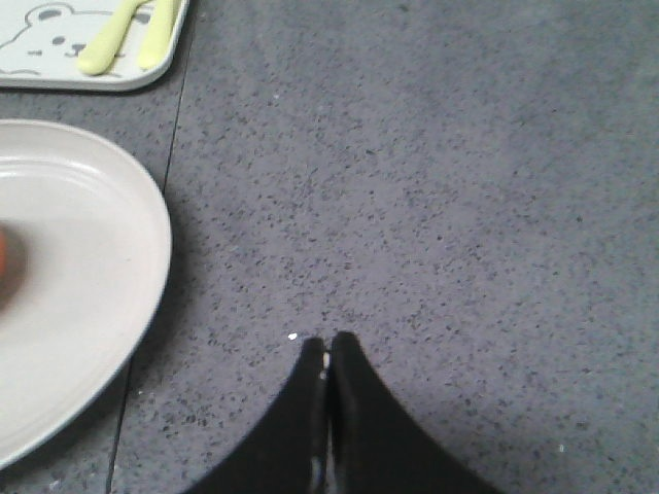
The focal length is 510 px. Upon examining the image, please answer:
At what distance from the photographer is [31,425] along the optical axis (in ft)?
0.683

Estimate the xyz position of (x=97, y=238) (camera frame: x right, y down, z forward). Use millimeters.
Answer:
(-121, 2, 270)

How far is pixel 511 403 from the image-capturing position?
0.746 feet

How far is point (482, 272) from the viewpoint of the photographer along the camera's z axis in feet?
0.881

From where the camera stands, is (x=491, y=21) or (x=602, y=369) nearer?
(x=602, y=369)

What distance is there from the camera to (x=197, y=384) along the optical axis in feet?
0.746

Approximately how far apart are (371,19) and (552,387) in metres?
0.309

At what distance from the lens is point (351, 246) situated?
0.275 m

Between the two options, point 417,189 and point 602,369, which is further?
point 417,189

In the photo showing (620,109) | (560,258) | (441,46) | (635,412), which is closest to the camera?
(635,412)

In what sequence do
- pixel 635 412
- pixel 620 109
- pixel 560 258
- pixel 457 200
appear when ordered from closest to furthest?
pixel 635 412 → pixel 560 258 → pixel 457 200 → pixel 620 109

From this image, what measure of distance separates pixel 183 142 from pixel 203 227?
6.9 centimetres

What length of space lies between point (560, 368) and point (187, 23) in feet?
1.150

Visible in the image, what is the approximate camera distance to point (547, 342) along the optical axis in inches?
9.68

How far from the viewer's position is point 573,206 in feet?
0.979

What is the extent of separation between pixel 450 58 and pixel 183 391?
0.299 m

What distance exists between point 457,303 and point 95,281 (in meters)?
0.182

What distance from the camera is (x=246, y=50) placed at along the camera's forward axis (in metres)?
0.377

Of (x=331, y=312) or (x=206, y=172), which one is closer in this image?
(x=331, y=312)

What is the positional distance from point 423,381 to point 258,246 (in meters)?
0.109

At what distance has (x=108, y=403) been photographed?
221mm

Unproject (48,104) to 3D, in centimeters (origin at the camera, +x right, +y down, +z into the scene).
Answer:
(-18.2, -8.5, 33.5)

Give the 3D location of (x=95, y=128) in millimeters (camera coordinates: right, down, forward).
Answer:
(-146, -68, 323)
